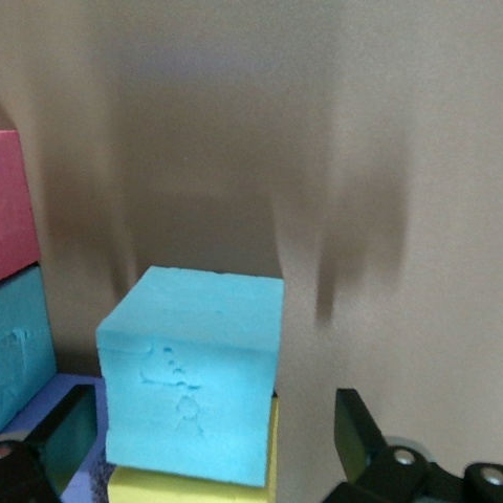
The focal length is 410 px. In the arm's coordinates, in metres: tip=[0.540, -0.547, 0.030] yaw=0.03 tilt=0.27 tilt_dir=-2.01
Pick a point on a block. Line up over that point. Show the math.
Block: pixel (192, 383)
Spot straight below the gripper: (216, 409)
Gap right in the picture ≈ -0.002 m
Gap up in the picture ≈ 0.029 m
Picture right, in the arm's axes = (cos(yaw), sin(yaw)) = (cos(0.03), sin(0.03)) = (1.000, 0.030)
Picture up, in the arm's axes = (-sin(yaw), cos(yaw)) = (-0.030, 1.000)
Move = gap right · picture right + gap up · picture up = -0.002 · (1.000, 0.030) + 0.029 · (-0.030, 1.000) = (-0.003, 0.029) m
Goal = tip + move = (0.540, -0.547) + (-0.003, 0.029) = (0.537, -0.518) m
Length of the move = √((-0.003)² + 0.029²) = 0.029 m
Lined up already (within 0.02 m)? 0.029 ≥ 0.02, so no
